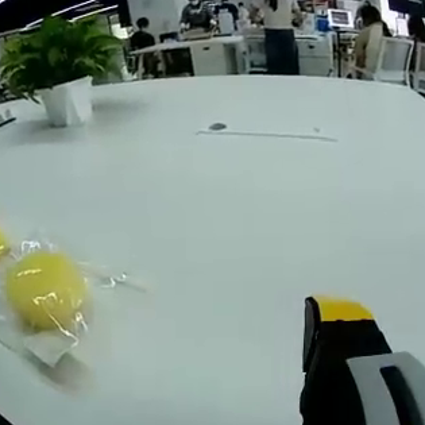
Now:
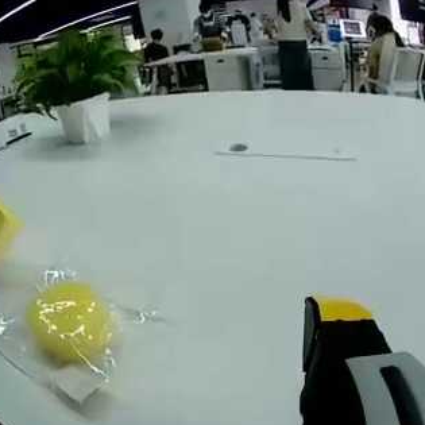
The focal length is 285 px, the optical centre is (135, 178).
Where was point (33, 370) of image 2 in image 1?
[7, 336]
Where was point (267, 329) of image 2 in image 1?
[241, 296]
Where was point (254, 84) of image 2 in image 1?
[240, 71]
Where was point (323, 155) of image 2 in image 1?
[302, 134]
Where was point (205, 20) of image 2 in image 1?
[192, 8]
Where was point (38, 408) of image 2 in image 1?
[13, 376]
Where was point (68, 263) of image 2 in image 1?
[45, 235]
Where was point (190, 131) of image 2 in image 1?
[171, 113]
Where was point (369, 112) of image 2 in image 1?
[355, 99]
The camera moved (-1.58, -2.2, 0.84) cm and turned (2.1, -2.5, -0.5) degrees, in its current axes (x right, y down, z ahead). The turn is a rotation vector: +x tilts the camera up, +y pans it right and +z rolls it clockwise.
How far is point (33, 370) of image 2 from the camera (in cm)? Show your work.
Same point in image 1: (7, 336)
Lens distortion: too large to triangulate
Depth by eye ≈ 21.9 cm
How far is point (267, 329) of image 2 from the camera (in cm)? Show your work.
Same point in image 1: (241, 296)
Lens distortion: too large to triangulate
Depth by eye ≈ 21.3 cm
